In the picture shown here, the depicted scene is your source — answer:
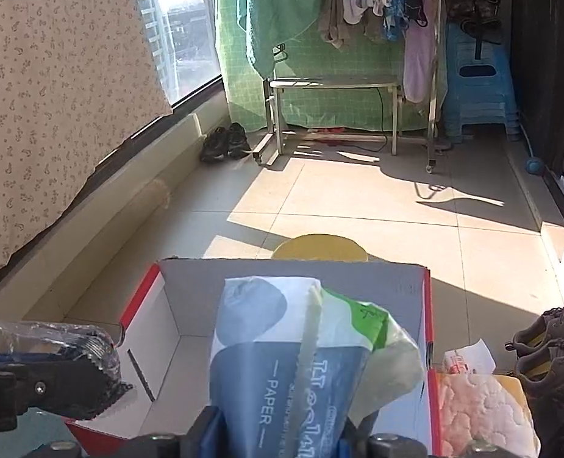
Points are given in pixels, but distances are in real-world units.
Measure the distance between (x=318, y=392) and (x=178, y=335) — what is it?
423 mm

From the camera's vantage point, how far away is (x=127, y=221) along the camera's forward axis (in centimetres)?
149.7

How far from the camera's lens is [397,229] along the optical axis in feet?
4.563

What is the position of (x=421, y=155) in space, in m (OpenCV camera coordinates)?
(0.578, -0.321, 1.841)

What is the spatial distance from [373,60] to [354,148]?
0.403 metres

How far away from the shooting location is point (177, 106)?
1.932 metres

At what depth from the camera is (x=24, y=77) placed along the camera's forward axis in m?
0.869

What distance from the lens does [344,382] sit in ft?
0.386

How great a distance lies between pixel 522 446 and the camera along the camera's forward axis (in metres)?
0.341

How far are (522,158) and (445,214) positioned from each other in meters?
0.610

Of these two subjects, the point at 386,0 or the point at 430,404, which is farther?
the point at 386,0

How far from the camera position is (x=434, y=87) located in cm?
175.0

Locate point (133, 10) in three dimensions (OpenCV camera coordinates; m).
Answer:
(-0.438, -0.687, 1.227)

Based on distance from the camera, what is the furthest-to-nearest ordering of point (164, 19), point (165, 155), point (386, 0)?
point (164, 19) > point (165, 155) > point (386, 0)

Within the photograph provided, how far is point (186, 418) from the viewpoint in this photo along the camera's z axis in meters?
0.414

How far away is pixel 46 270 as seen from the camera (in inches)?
44.20

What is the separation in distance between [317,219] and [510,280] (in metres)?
0.636

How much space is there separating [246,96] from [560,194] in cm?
144.3

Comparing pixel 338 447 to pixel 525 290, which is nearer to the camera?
pixel 338 447

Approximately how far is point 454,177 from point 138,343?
59.97 inches

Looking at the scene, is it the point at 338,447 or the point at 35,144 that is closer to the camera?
the point at 338,447

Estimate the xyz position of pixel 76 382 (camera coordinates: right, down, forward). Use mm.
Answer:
(-86, 61, 167)

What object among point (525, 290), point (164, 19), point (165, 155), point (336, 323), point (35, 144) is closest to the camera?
point (336, 323)
